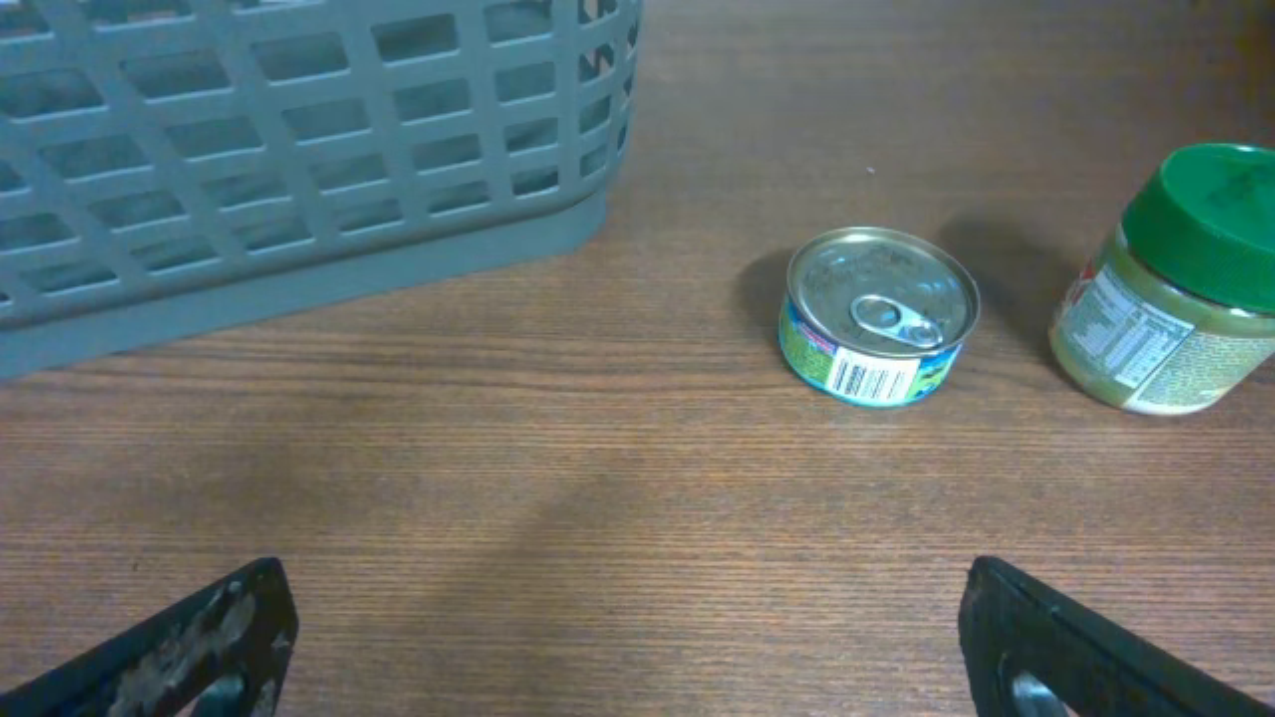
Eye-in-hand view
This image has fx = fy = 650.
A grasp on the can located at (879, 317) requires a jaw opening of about 7.2 cm.
